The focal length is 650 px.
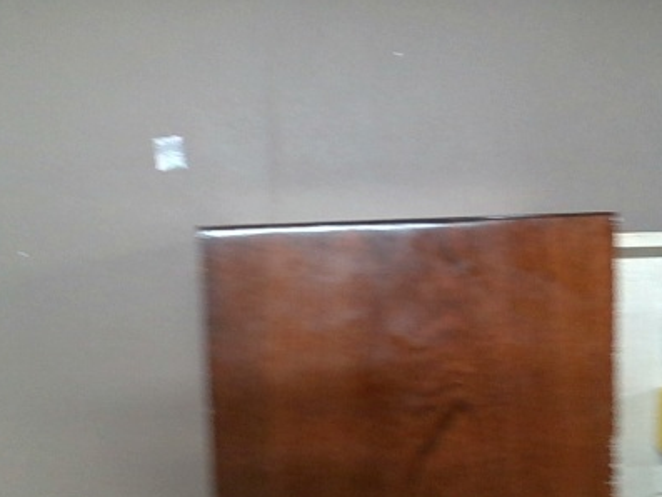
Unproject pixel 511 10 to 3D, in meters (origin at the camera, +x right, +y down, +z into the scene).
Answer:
(0.165, -0.218, 0.610)

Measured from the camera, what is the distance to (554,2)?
612mm

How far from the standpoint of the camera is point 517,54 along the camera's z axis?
2.005ft

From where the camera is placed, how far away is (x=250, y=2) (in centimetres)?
59.9

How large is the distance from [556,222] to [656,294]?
0.155 m

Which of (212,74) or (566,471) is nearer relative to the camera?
(566,471)

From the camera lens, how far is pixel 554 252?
1.318 ft

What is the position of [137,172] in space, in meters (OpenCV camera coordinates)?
(-0.179, -0.070, 0.596)

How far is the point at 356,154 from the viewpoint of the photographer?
606 millimetres

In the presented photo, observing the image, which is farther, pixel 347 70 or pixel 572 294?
pixel 347 70

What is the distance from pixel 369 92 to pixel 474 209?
0.477 feet

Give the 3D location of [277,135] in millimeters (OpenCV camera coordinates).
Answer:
(-50, -103, 602)

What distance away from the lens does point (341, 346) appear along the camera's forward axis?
0.396 meters

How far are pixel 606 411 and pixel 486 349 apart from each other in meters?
0.085

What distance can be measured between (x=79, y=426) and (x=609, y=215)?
0.489 metres

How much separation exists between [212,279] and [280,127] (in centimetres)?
24.8

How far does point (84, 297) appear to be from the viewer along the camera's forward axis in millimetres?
594

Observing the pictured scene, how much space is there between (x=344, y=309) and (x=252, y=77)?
0.959 ft

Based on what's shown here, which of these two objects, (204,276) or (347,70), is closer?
(204,276)

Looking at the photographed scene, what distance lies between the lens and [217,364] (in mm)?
393

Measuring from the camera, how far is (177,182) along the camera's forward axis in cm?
59.8
